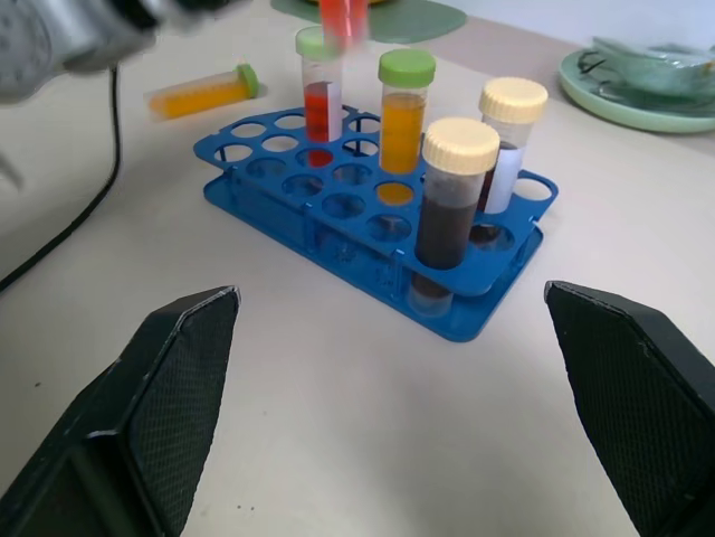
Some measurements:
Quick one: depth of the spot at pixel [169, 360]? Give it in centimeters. 6.6 cm
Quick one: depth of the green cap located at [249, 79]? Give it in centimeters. 46.8 cm
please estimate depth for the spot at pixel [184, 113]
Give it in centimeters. 44.7 cm
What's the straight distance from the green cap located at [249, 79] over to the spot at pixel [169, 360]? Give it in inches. 18.2 in
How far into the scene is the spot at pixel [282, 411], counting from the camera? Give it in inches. 8.8 in
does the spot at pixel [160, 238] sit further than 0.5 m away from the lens nope
